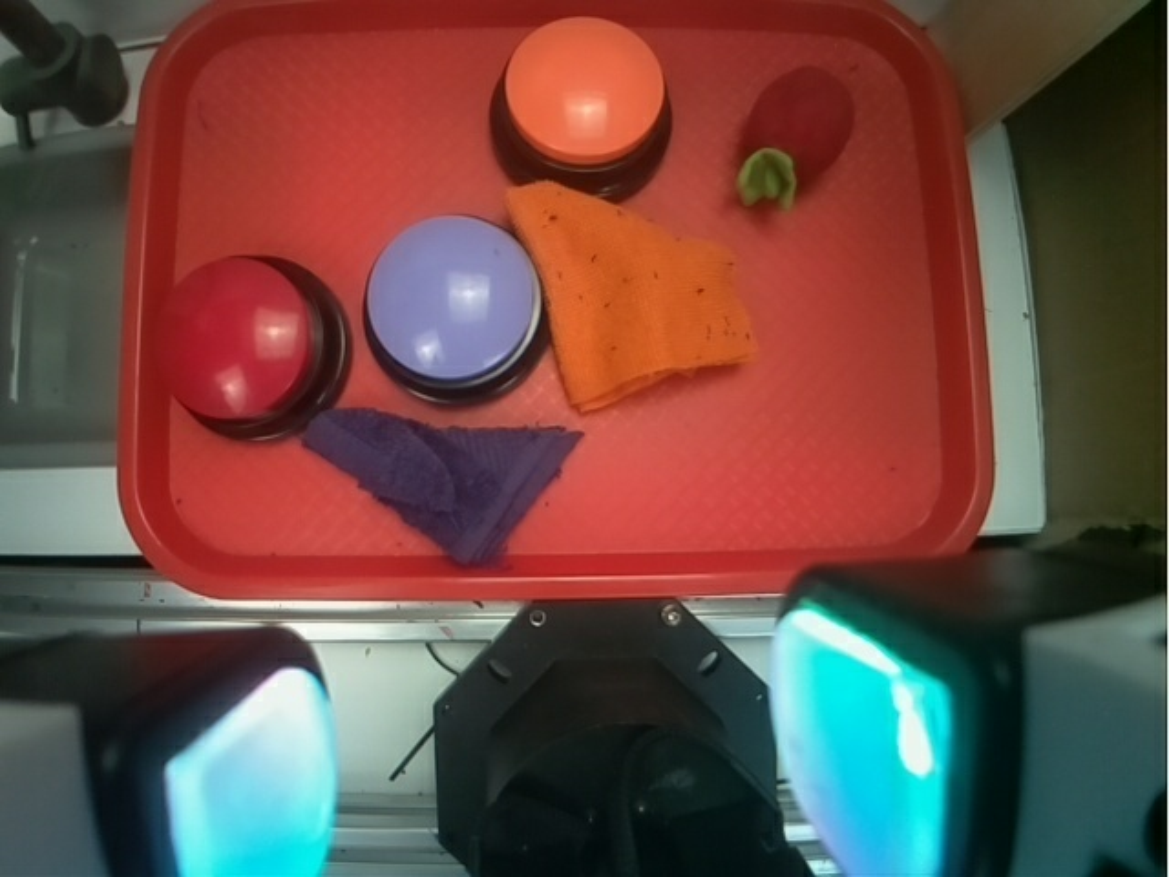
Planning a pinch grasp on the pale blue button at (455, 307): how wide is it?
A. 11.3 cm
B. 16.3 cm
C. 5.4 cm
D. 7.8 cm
D
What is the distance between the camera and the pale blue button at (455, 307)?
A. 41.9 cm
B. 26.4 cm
B
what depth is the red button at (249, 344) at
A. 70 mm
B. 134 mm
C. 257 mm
C
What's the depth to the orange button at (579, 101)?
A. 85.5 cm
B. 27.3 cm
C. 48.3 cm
B
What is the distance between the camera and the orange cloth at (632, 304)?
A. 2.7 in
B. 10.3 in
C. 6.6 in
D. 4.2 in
B
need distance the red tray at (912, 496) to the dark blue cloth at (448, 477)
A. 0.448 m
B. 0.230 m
B
